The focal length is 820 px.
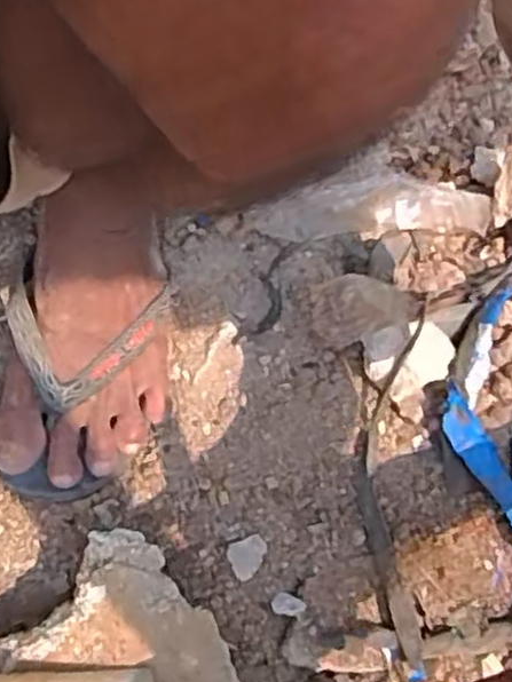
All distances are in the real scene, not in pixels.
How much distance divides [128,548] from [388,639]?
0.556ft

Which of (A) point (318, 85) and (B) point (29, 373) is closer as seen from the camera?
(A) point (318, 85)

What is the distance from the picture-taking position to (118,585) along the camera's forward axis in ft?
1.387

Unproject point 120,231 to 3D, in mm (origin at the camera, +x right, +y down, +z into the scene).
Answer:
(-80, -63, 477)

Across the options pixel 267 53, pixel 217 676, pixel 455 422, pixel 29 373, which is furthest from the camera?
pixel 455 422

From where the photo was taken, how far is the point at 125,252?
0.482 m

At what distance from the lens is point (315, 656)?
1.541ft

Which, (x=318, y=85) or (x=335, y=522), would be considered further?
(x=335, y=522)

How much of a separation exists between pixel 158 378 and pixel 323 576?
0.524 ft

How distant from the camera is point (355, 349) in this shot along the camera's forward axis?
0.560 m

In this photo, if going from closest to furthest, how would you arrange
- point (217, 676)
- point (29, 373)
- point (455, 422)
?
point (217, 676), point (29, 373), point (455, 422)

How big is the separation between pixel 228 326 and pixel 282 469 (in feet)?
0.341

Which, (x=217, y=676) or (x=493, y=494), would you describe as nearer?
(x=217, y=676)

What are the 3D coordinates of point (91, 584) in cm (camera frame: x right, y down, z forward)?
(-8.8, 13.0, 42.3)

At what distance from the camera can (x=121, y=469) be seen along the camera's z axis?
51.1 cm

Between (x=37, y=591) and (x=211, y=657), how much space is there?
0.421 feet

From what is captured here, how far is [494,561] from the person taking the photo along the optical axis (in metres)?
0.516

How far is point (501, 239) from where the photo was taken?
61.6cm

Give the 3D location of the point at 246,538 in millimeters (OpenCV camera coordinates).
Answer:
(-6, 125, 509)

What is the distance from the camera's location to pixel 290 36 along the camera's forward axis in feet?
0.447

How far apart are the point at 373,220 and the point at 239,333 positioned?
0.403ft

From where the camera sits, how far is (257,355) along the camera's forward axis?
21.94 inches

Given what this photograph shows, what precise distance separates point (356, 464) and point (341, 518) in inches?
1.46
